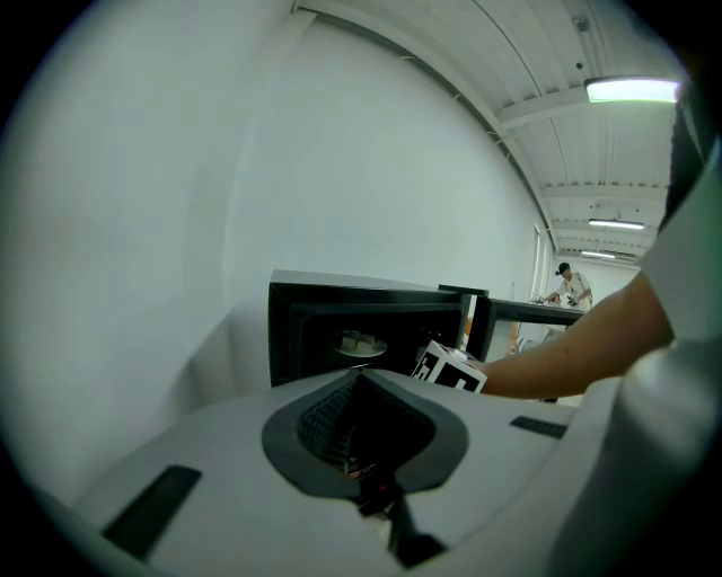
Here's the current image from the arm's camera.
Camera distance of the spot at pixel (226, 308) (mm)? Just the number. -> 503
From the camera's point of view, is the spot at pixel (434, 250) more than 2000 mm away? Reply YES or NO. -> NO.
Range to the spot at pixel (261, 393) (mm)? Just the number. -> 69
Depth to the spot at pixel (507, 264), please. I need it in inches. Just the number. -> 58.9
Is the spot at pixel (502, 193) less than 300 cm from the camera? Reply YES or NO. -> YES.
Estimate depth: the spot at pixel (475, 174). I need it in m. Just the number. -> 1.061
